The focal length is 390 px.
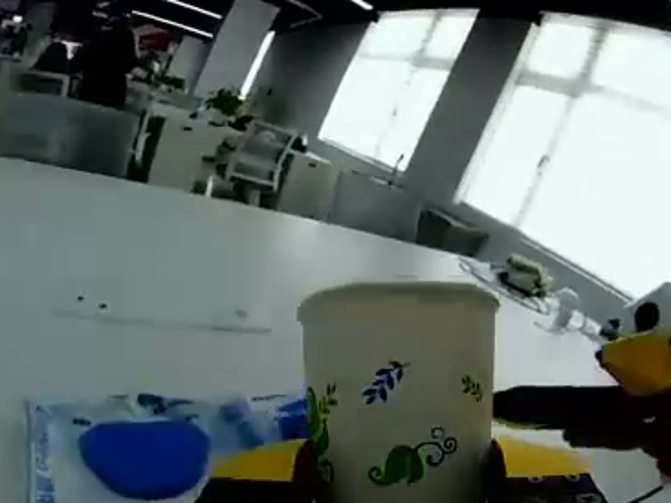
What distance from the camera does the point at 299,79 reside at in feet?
17.644

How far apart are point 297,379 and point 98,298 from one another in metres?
0.277

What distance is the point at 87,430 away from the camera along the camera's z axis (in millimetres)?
239

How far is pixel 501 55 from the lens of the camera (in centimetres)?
270.2

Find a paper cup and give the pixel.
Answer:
(398, 430)

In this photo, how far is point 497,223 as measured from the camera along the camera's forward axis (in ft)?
8.212

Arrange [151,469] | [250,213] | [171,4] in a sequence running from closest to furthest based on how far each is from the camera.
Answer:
[151,469] < [250,213] < [171,4]

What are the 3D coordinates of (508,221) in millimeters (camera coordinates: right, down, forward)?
(1188, -221, 2483)

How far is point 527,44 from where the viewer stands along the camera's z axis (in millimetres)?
2526

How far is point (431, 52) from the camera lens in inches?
134.58

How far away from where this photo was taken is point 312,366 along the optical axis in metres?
0.101

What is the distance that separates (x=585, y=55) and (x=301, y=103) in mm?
3832

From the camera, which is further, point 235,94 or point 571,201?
point 235,94

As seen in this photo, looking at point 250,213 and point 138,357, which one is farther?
point 250,213

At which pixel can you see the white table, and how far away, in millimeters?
[77, 278], 439 millimeters

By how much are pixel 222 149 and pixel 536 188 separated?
8.420 ft

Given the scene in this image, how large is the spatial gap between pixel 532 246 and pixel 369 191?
1.305 metres

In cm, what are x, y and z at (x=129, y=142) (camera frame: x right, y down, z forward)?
(-59.6, -31.0, 96.0)

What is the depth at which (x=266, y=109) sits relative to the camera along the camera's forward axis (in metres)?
5.984
